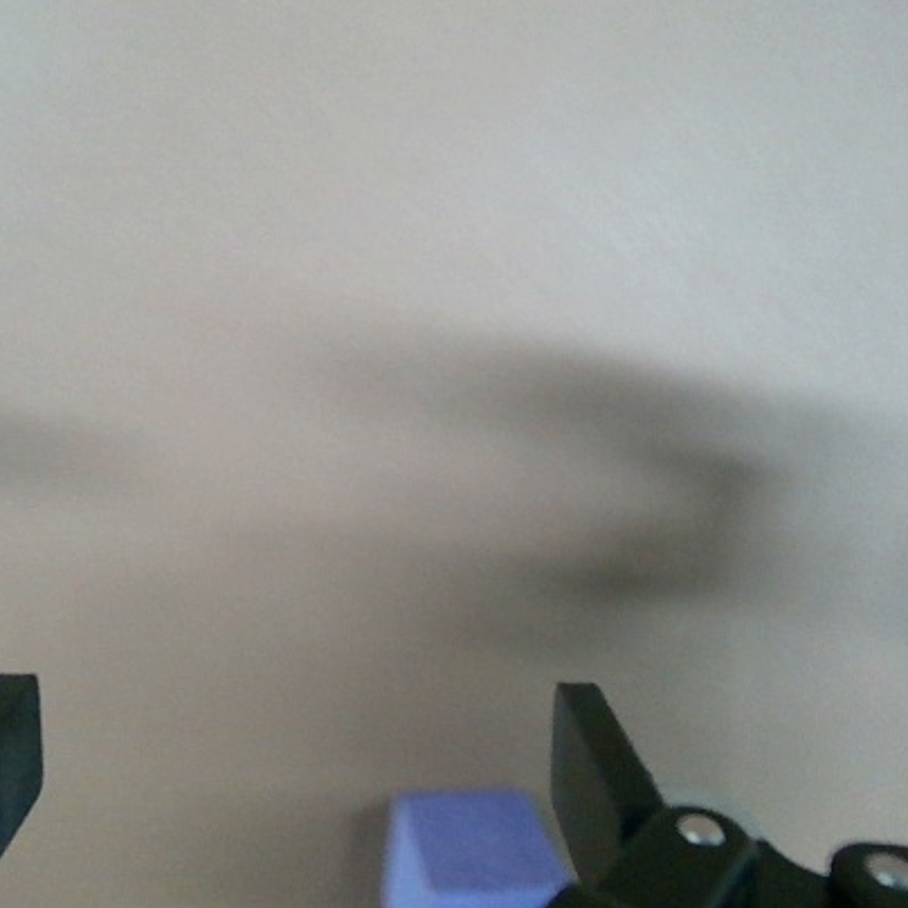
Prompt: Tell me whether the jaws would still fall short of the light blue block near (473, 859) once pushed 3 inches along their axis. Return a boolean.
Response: true

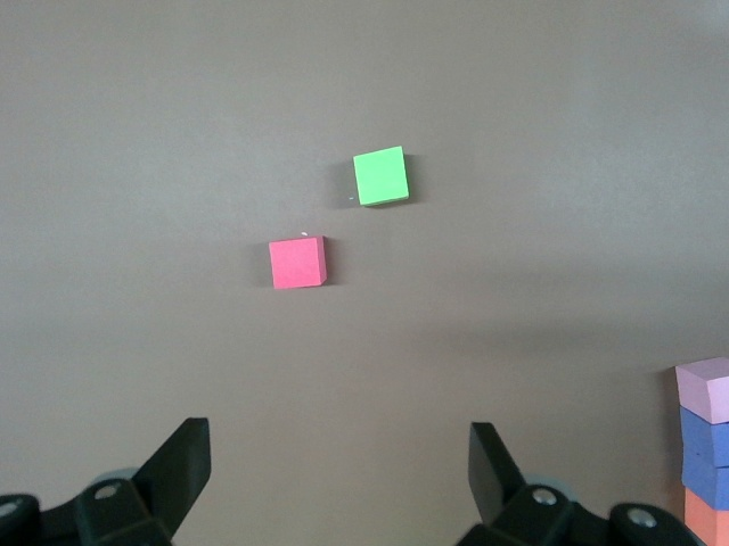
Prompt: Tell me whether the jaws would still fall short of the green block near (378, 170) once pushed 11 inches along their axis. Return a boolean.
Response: true

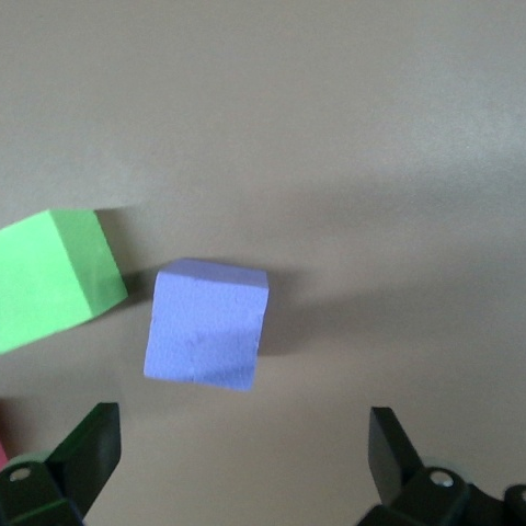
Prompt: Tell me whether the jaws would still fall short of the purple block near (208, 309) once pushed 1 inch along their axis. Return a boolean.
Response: true

